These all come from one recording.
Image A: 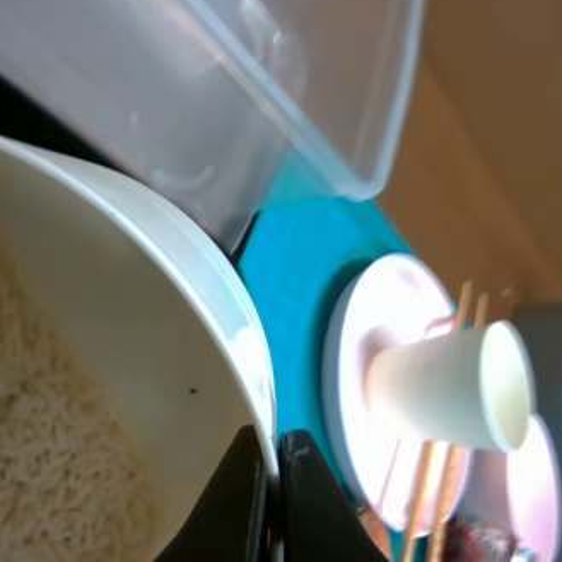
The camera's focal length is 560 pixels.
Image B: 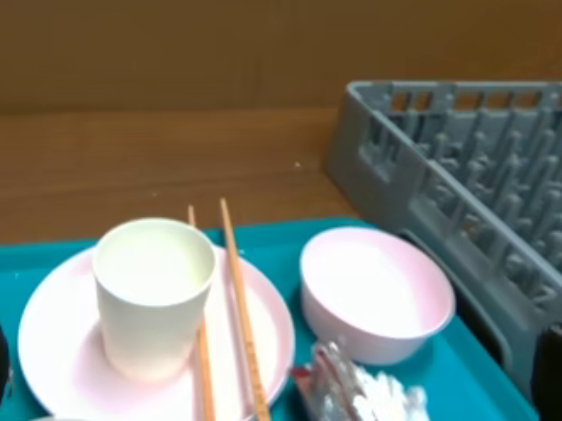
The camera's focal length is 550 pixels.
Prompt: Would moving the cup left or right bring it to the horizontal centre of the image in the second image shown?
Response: Right

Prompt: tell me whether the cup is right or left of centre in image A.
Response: Right

